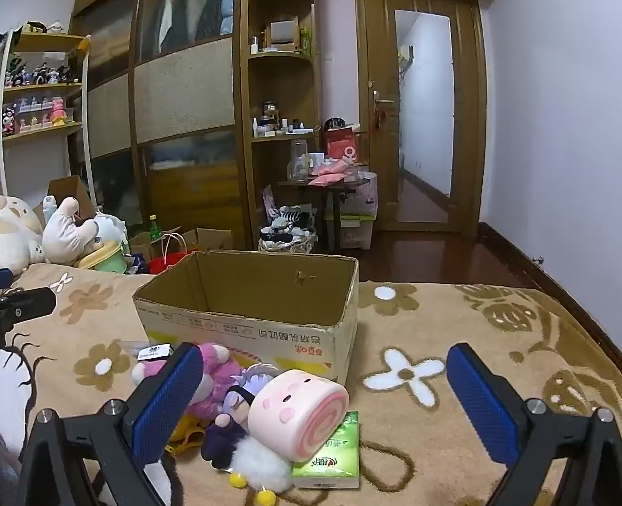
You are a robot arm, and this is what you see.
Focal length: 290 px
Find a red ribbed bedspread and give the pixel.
no red ribbed bedspread visible
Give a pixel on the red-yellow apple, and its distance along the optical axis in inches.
no red-yellow apple visible
Checking: how far is the spot at pixel (501, 241) from my camera right now in inches? A rough figure will do.
64
Give the pixel coordinates of a green tissue pack.
(333, 459)
I wonder if the spot at pixel (534, 103) is further away from the camera than the spot at pixel (341, 39). Write 1 for yes and 0 for no.
0
Where in the image do you see a pink roll-cake plush, and how far from the camera (in inches)?
(298, 415), 7 inches
